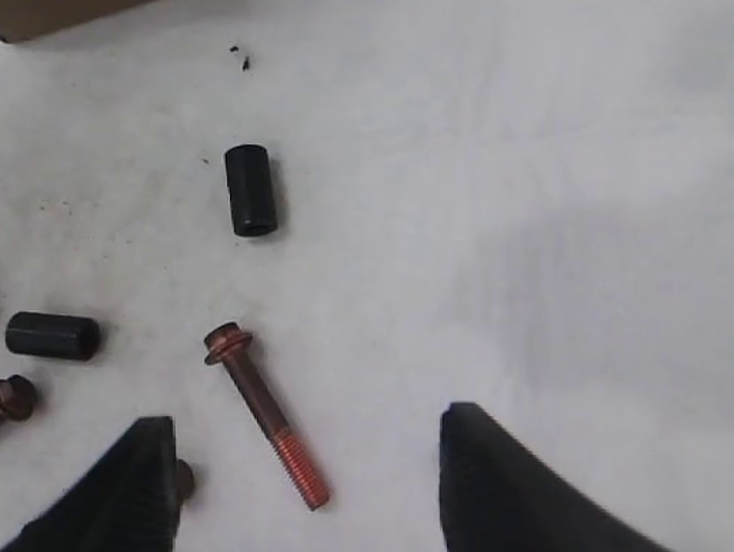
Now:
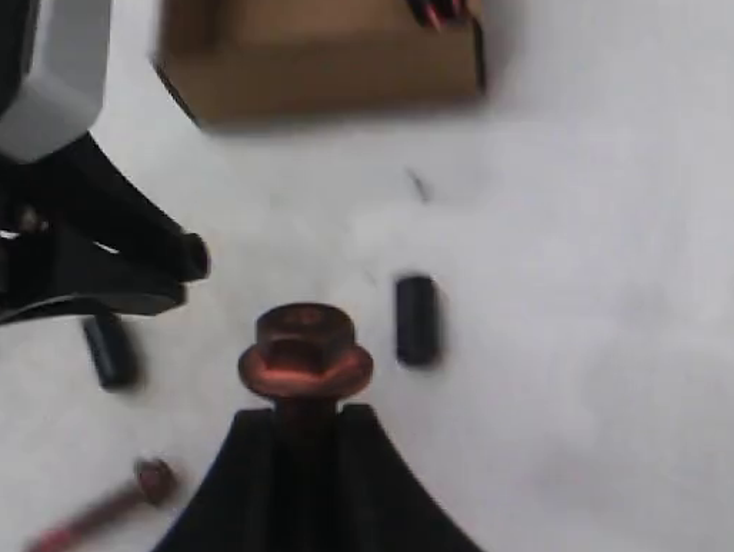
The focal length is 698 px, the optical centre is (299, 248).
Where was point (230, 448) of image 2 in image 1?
on the gripper
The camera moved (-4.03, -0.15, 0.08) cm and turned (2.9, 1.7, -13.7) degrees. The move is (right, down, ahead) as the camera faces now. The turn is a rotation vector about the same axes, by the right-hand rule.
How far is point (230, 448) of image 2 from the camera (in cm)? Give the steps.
Same point in image 1: it moves with the camera, so can't triangulate
Depth by eye ≈ 10.2 cm
